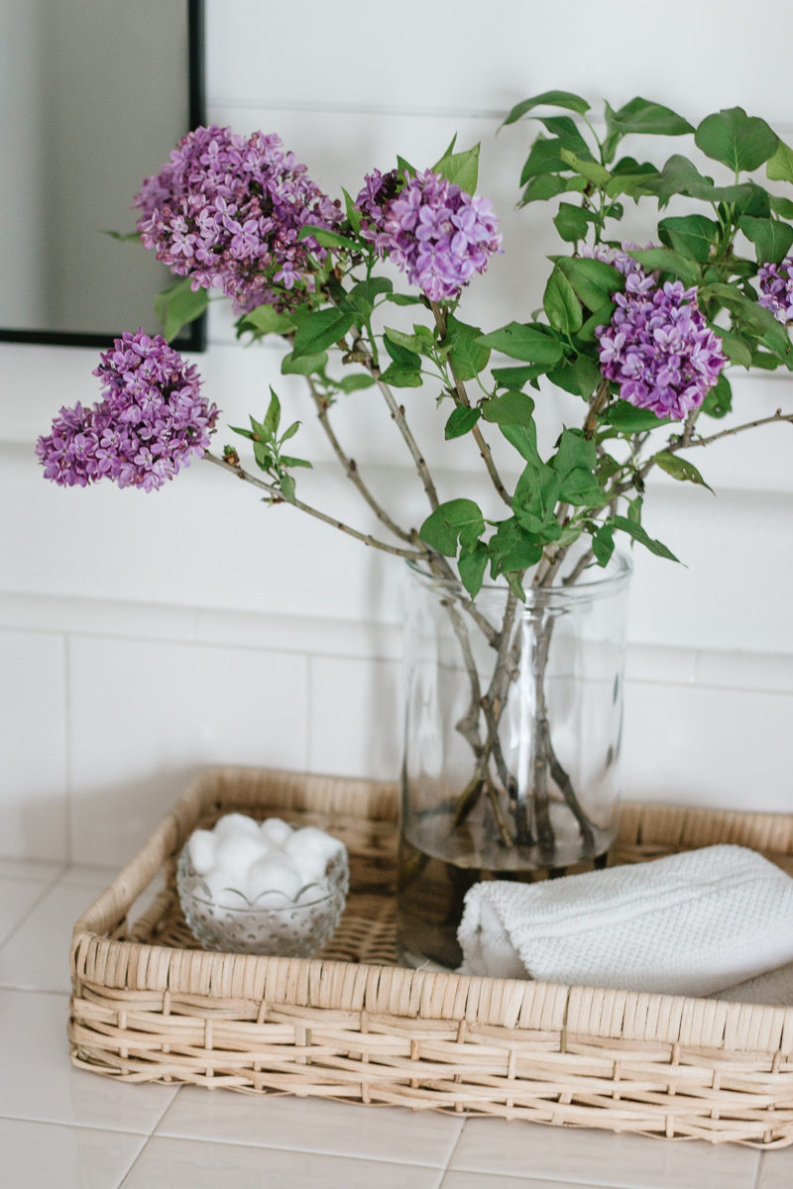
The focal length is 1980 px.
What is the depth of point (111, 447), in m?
1.046
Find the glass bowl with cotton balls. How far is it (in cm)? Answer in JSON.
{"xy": [262, 886], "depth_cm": 120.5}
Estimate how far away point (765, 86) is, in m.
1.228
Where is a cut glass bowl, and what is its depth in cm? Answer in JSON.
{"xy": [264, 912], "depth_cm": 119.8}
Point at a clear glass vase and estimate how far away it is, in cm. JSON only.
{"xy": [506, 739], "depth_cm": 120.6}
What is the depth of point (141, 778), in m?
1.417
